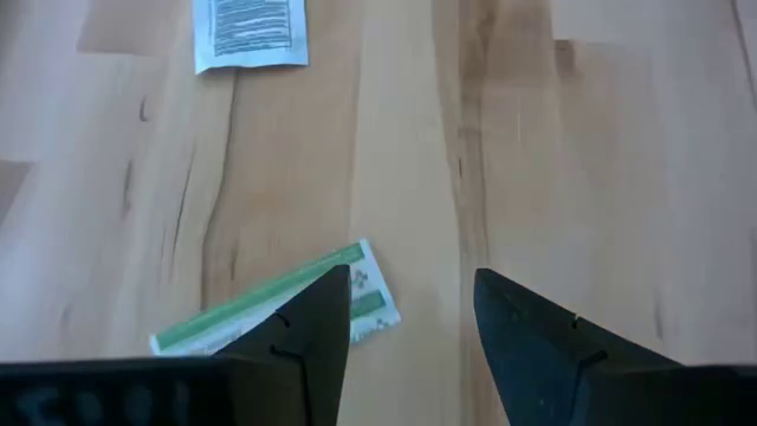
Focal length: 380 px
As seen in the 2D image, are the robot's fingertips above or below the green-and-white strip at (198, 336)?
In the 2D image, the robot's fingertips are above the green-and-white strip at (198, 336).
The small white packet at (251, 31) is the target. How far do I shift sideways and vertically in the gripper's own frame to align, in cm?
Aligning the claw with the small white packet at (251, 31) in the gripper frame takes 7.0 cm to the left and 7.6 cm up.
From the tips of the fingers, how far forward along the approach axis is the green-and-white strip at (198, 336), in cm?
Projected onto the approach axis, the distance from the fingertips to the green-and-white strip at (198, 336) comes to 2.1 cm.
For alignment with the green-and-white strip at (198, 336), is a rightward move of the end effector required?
No
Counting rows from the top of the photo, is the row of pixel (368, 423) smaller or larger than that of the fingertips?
The row number is larger for pixel (368, 423).
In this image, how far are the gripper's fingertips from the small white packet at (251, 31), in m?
The distance from the fingertips to the small white packet at (251, 31) is 0.141 m.
